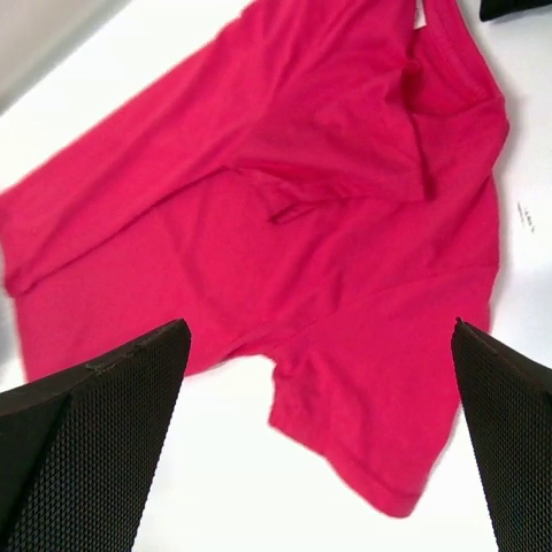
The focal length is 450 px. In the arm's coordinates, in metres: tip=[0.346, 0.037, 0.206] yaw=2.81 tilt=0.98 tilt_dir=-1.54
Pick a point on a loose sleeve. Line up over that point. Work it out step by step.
Loose sleeve: pixel (355, 443)
Going straight down, the gripper lands at: (457, 305)
Offset right in the image ~ -0.079 m
Offset up in the image ~ -0.110 m
Image right, in the arm's axes = (cos(yaw), sin(yaw)) = (cos(2.81), sin(2.81)) = (-0.946, 0.326)
Image up, in the arm's axes = (-sin(yaw), cos(yaw)) = (-0.326, -0.946)
Move = offset right * image right + offset up * image up = -0.079 * (-0.946, 0.326) + (-0.110) * (-0.326, -0.946) = (0.111, 0.078) m
New position = tip + move = (0.346, 0.037) + (0.111, 0.078) = (0.457, 0.115) m
Distance to move = sqrt(0.111**2 + 0.078**2) = 0.136 m
Lined up before the move (within 0.02 m)? 0.136 >= 0.02, so no
